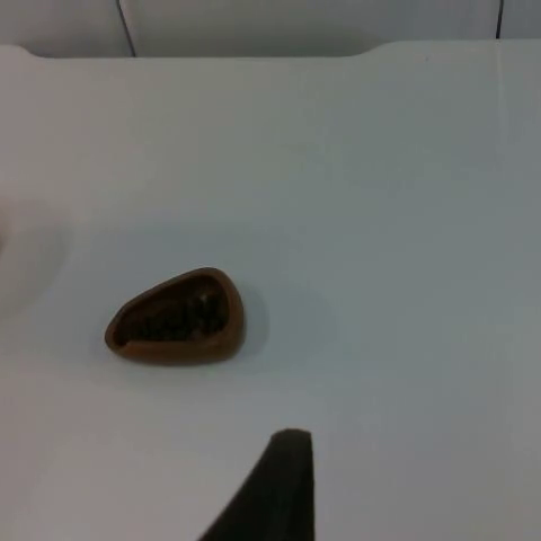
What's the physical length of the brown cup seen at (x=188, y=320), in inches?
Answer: about 3.7 inches
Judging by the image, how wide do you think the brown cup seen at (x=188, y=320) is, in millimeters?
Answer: about 62 millimeters
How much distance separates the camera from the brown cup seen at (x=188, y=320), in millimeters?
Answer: about 484 millimeters
